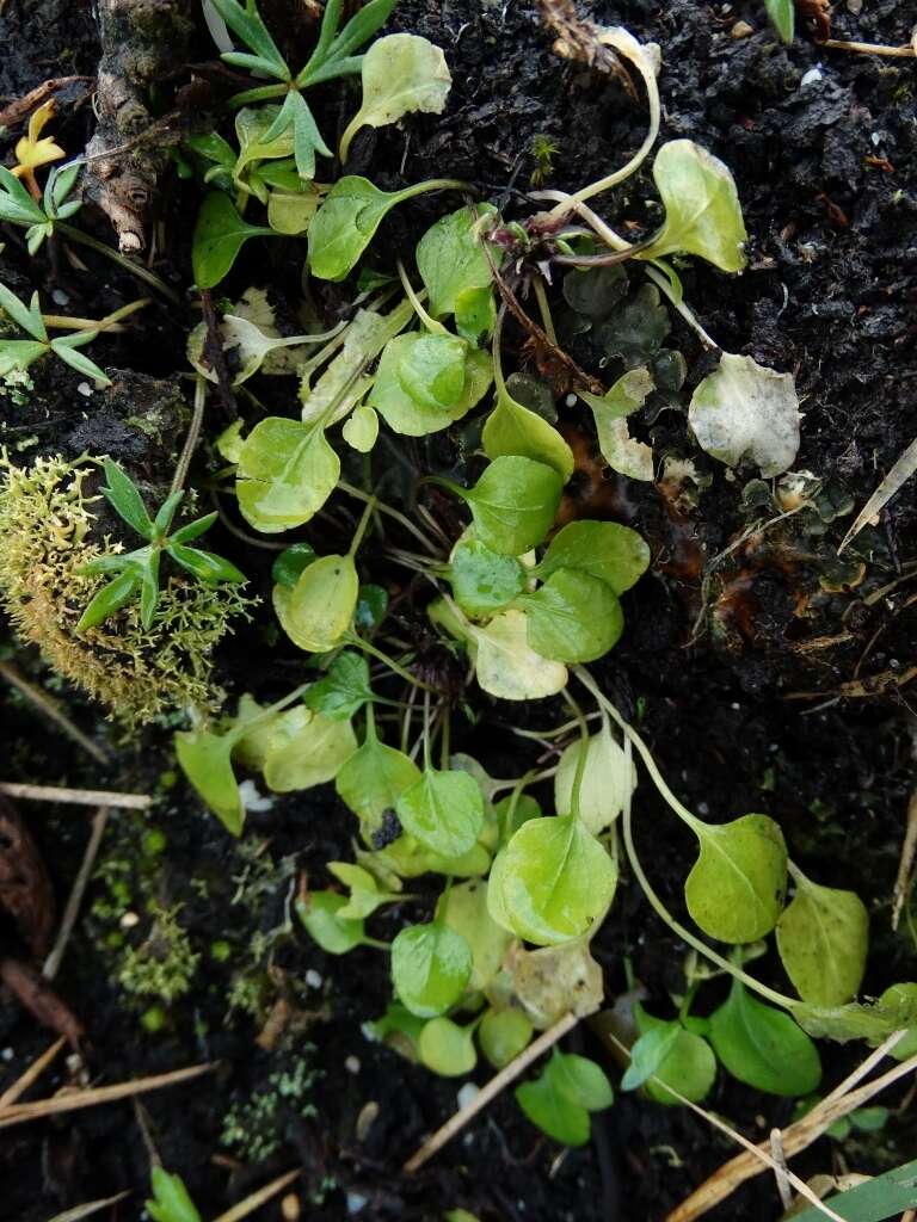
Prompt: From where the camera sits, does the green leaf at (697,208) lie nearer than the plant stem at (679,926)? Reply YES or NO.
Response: YES

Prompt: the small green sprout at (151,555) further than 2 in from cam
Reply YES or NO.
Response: YES

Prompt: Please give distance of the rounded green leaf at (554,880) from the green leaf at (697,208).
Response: approx. 6.4 cm

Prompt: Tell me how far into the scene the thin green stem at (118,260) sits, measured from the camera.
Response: approx. 13.0 cm

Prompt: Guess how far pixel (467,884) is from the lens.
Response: approx. 14.8 cm

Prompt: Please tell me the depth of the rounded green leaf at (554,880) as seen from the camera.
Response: approx. 12.6 cm

